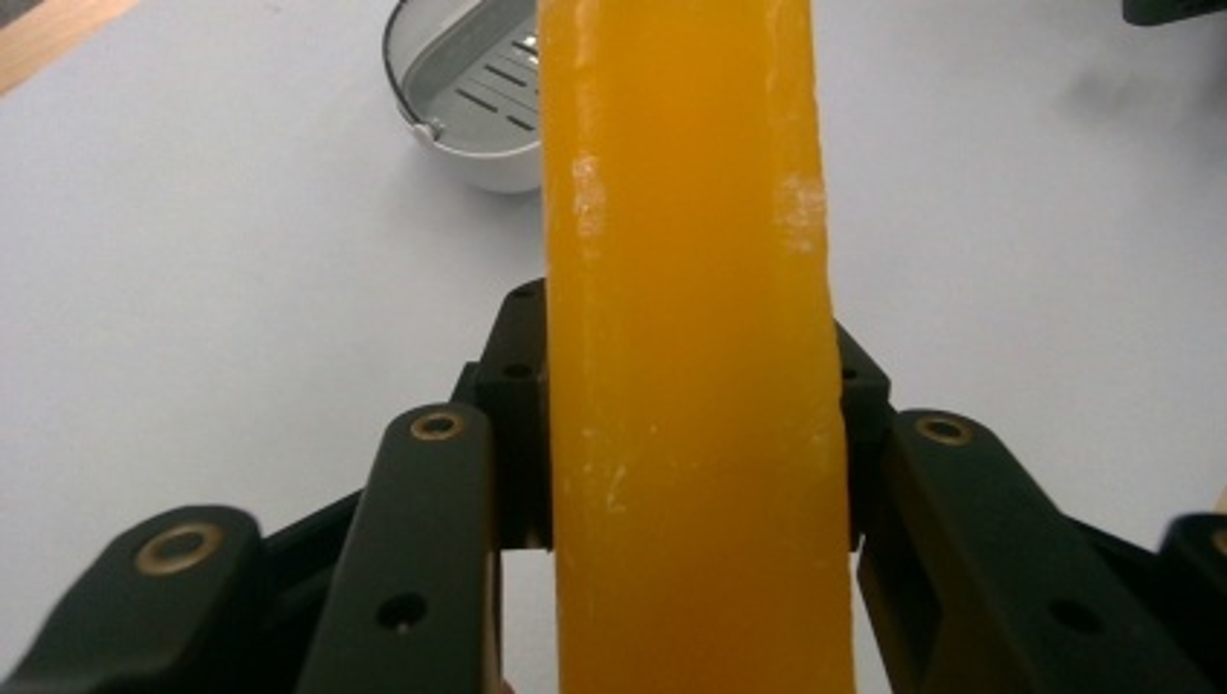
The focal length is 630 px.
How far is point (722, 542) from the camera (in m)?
0.072
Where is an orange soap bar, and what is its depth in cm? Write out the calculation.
Location: (695, 426)
Opposite edges: (551, 351), (834, 341)
Size in the image = √((834 − 551)² + (351 − 341)²) = 283 px
True size ≈ 3.5 cm
Depth = focal length × true size ÷ size in the image = 630 × 3.5 ÷ 283 = 7.8 cm
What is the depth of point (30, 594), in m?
0.217
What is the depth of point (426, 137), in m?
0.224
